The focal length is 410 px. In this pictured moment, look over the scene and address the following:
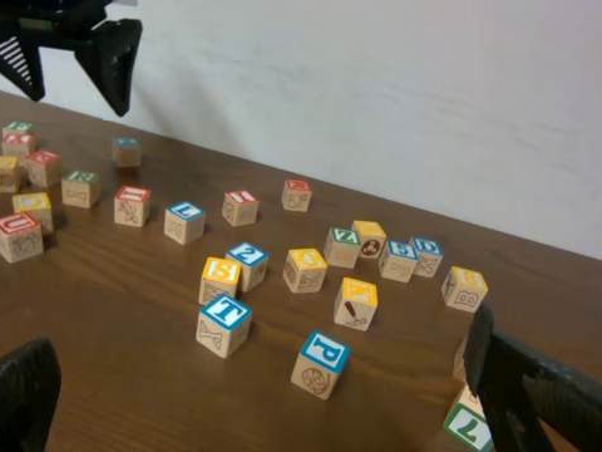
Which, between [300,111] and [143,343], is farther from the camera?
[300,111]

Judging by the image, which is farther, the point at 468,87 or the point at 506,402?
the point at 468,87

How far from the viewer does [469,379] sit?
9.8 centimetres

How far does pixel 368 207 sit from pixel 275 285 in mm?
244

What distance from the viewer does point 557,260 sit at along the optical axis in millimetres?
582

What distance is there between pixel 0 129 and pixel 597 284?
0.83 metres

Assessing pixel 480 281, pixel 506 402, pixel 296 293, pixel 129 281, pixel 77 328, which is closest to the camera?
pixel 506 402

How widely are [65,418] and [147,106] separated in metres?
0.51

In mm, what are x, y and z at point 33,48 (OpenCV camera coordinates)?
(-242, -161, 342)

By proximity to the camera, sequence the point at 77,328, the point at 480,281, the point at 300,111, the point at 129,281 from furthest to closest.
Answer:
the point at 300,111 → the point at 480,281 → the point at 129,281 → the point at 77,328

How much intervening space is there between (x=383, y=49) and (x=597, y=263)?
42.0 cm

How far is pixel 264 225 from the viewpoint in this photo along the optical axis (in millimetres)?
481

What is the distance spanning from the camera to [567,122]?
0.54 meters

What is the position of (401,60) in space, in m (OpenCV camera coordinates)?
(0.129, -0.214, 0.541)

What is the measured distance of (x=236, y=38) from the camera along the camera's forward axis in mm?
561

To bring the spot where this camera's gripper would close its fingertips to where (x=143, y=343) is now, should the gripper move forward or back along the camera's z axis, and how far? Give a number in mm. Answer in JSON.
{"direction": "forward", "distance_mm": 201}

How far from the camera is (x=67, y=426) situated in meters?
0.23

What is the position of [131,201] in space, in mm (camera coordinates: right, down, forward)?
(-175, -25, 402)

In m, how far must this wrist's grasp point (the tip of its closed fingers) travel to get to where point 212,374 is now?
0.21

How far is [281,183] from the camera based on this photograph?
0.59m

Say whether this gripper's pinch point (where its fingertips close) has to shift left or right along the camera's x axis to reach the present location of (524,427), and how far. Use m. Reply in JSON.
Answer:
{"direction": "right", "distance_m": 0.054}

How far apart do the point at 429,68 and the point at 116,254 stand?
44.3 cm

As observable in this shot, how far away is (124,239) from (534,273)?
49.3 cm

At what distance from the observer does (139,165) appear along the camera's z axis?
538 mm

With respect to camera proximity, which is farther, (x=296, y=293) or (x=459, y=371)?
(x=296, y=293)

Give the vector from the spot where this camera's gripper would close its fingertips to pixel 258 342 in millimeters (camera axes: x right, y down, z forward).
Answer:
(-24, 59, 232)

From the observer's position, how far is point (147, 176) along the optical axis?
51.6 centimetres
